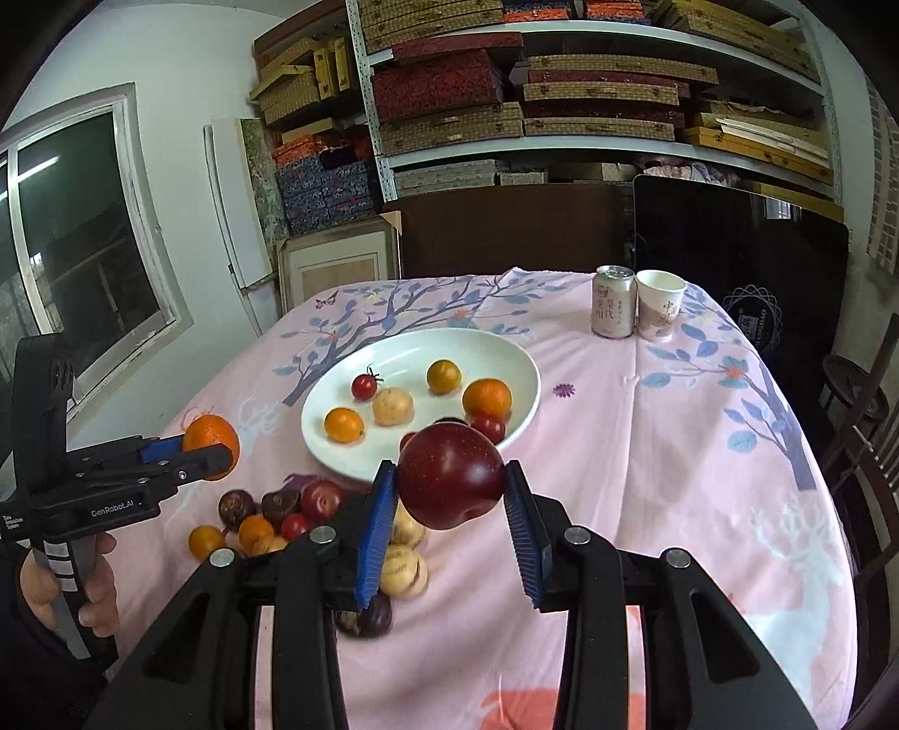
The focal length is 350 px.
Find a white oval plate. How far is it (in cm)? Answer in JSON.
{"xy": [400, 358], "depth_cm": 45.1}
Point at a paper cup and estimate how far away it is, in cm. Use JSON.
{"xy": [660, 290], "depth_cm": 36.4}
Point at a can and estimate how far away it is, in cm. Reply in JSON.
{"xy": [613, 282], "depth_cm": 40.2}
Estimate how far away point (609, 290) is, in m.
0.408
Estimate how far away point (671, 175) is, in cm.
84.7
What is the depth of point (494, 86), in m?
0.798
